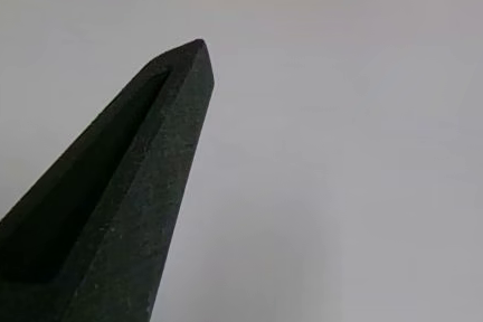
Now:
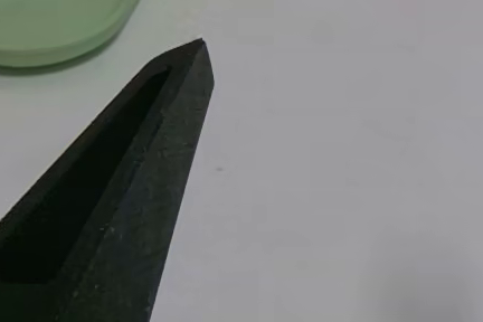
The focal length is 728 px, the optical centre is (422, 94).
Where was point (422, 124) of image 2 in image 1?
[217, 310]
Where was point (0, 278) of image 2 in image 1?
on the gripper
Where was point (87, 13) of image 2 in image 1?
out of view
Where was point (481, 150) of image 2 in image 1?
out of view
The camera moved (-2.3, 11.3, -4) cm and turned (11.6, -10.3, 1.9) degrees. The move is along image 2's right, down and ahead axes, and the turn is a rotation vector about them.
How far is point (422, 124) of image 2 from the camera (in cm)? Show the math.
In image 1: (217, 310)
Lens distortion: small
Corrected for the turn = (217, 310) rotated by (-11.6, 10.3, -1.9) degrees = (352, 478)
Parallax in y = 478 - 124 = 354 px
Pixels from centre = 478 - 94 = 384 px
Depth = (focal length * move down - pixels from centre * move ahead) / parallax = (728 * 11.3 - 384 * (-4)) / 354 = (8226.4 - (-1536)) / 354 = 9762.4 / 354 = 27.6 cm
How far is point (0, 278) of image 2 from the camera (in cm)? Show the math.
In image 1: it moves with the camera, so can't triangulate
Depth ≈ 7.3 cm
